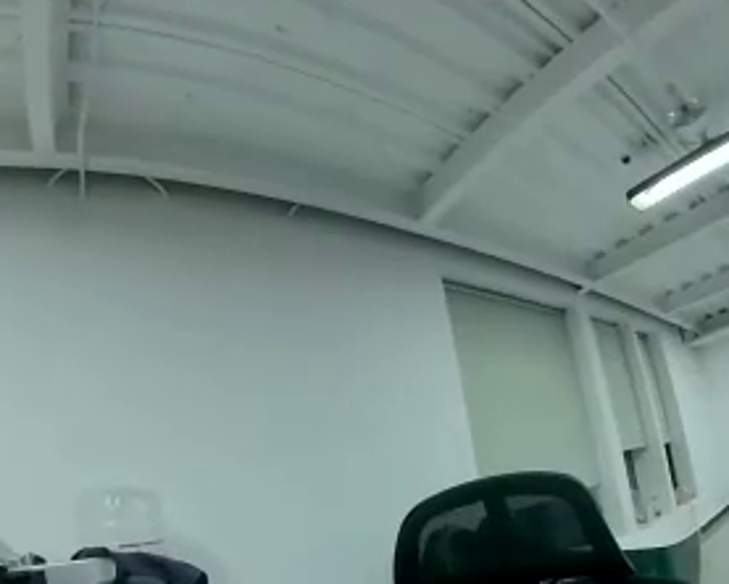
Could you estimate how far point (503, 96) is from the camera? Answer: 6.5 ft
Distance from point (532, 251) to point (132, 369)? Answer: 9.4 ft
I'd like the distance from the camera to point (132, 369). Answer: 5.3 ft
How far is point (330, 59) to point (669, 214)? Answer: 9.1 ft
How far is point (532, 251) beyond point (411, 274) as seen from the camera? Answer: 1.8 ft
